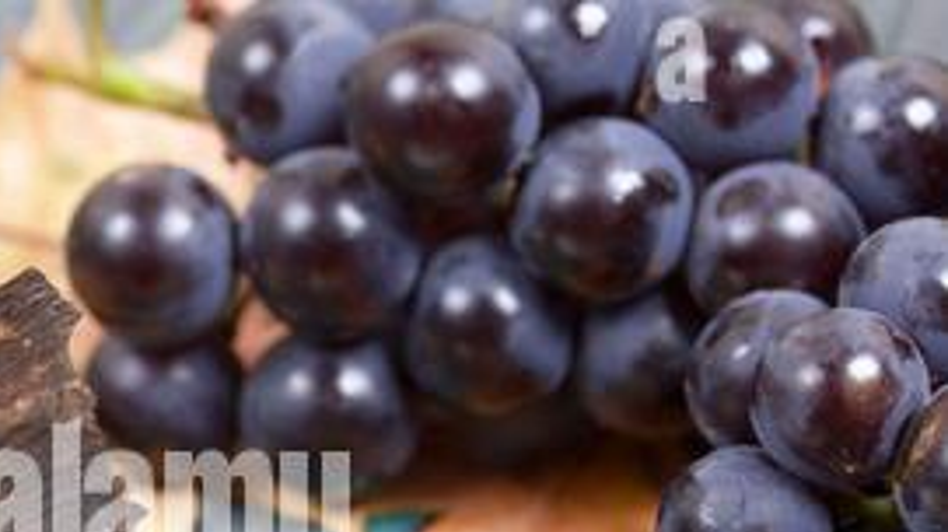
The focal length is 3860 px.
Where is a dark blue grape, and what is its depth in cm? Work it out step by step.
Pixel: (442, 110)
Edge pixels: (348, 110), (540, 113)
Apparent span = sqrt((540 - 348)^2 + (113 - 110)^2) = 192 px
Actual span: about 1.5 cm
Depth = focal length * actual span / apparent span = 3860 * 1.5 / 192 = 30.2 cm
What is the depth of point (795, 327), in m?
0.293
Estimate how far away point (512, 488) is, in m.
0.336
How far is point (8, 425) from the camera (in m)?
0.298
